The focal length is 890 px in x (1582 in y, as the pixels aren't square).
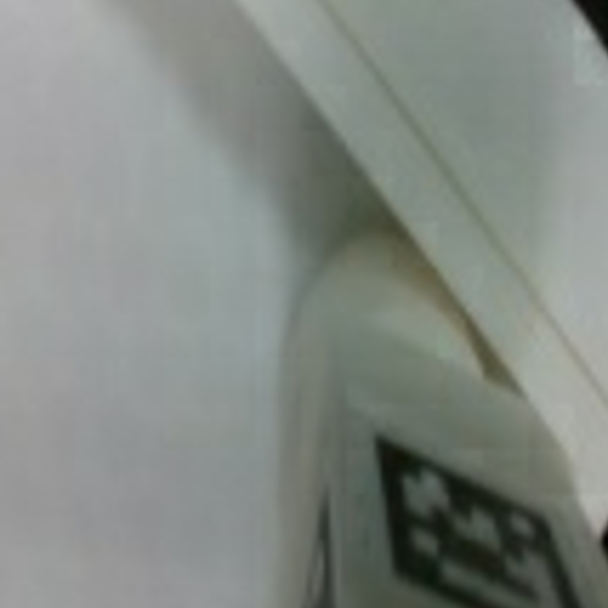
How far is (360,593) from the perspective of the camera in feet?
0.247

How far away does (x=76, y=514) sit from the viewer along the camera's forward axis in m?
0.157

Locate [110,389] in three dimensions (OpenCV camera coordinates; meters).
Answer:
(-0.032, 0.008, 0.153)

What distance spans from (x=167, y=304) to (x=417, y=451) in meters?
0.062

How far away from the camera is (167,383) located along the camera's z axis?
0.503ft

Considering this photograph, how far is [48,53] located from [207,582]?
0.057m

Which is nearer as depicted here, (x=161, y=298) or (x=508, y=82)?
(x=508, y=82)

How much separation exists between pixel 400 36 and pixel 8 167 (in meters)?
0.068

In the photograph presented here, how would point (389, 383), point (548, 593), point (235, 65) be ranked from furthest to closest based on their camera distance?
point (235, 65) → point (389, 383) → point (548, 593)

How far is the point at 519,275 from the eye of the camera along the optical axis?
0.404 ft

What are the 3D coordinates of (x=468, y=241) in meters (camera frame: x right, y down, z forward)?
(0.023, -0.005, 0.122)

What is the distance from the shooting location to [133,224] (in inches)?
5.86

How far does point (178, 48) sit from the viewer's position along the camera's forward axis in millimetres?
144

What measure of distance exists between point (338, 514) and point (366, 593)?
1.1 centimetres

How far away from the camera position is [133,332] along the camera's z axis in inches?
5.97

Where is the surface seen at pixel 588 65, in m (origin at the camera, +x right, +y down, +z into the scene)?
(0.038, -0.018, 0.118)

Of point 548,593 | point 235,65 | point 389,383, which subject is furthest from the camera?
point 235,65

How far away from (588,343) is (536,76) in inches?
0.91

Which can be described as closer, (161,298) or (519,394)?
(519,394)

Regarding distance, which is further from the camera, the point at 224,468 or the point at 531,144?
the point at 224,468

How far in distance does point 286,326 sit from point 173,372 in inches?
0.77

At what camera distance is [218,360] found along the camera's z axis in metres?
0.153

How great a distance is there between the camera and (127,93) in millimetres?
145
